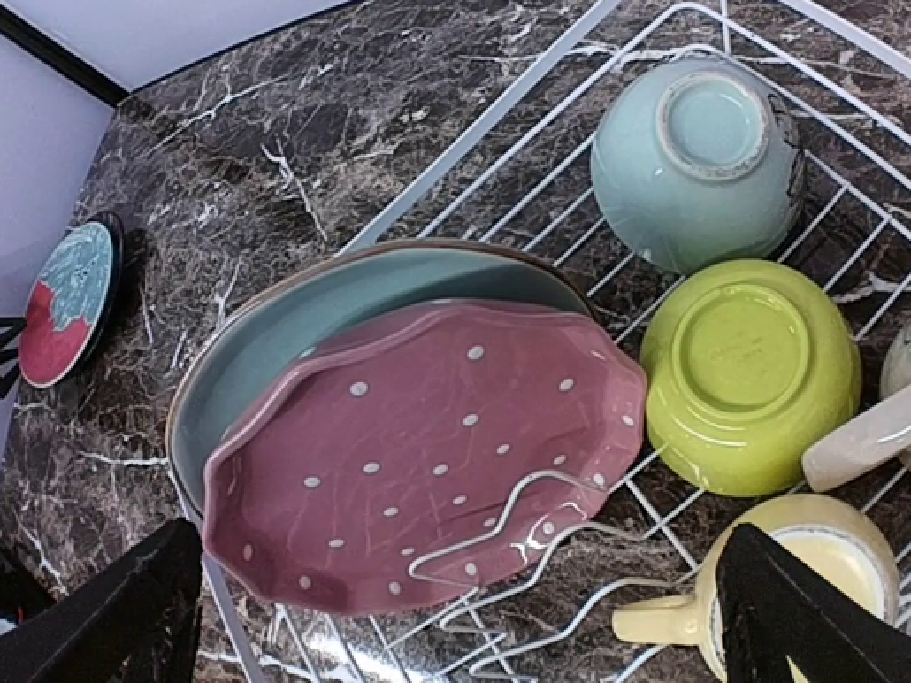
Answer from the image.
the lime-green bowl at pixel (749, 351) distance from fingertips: 0.179 m
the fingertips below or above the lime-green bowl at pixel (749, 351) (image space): below
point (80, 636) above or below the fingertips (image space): below
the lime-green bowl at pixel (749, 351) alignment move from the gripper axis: 0.117 m right; 0.044 m down
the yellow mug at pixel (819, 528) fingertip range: 0.118 m
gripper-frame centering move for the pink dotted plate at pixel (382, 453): 0.029 m left; 0.069 m down
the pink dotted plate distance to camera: 0.214 m
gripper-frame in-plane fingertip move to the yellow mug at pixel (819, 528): 0.104 m right; 0.045 m down
